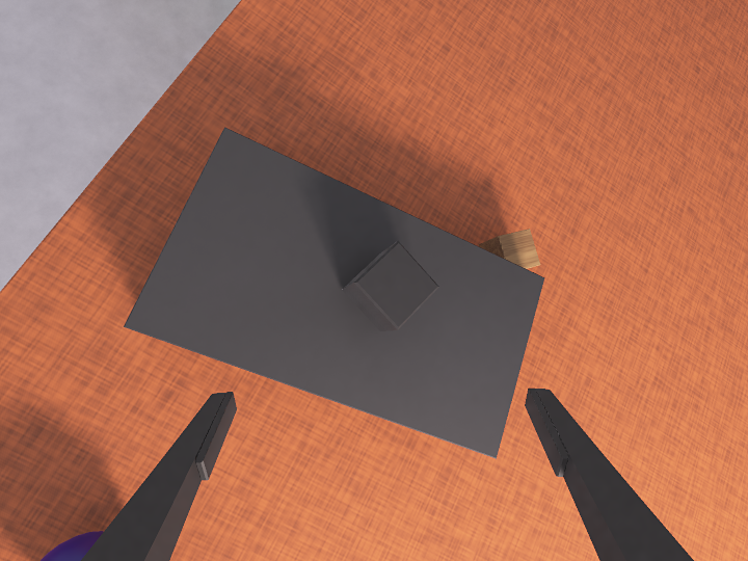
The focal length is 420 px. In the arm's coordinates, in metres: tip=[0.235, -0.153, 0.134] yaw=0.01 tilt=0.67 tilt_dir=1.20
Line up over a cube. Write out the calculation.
Cube: at (514, 248)
Where the gripper would land if lowered vertically: (324, 372)
Gap right in the image ≈ 0.154 m
Gap up in the image ≈ 0.088 m
Image right, in the arm's axes = (cos(yaw), sin(yaw)) = (cos(0.01), sin(0.01)) = (1.000, 0.010)
Image up, in the arm's axes = (-sin(yaw), cos(yaw)) = (-0.010, 1.000)
Move = gap right × image right + gap up × image up = 0.154 × (1.000, 0.010) + 0.088 × (-0.010, 1.000) = (0.153, 0.090) m
New position = tip + move = (0.235, -0.153) + (0.153, 0.090) = (0.388, -0.063) m
Distance to move = √(0.153² + 0.090²) = 0.178 m
Lined up to begin with (within 0.02 m)? 0.178 ≥ 0.02, so no
